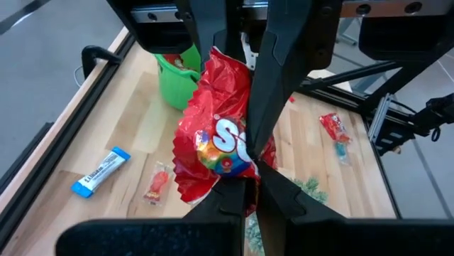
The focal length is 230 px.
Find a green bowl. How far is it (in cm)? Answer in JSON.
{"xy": [177, 84], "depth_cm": 42.5}
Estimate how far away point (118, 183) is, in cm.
38.3
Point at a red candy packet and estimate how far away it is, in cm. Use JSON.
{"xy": [211, 157], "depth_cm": 8.1}
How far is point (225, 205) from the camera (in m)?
0.065
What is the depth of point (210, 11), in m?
0.107
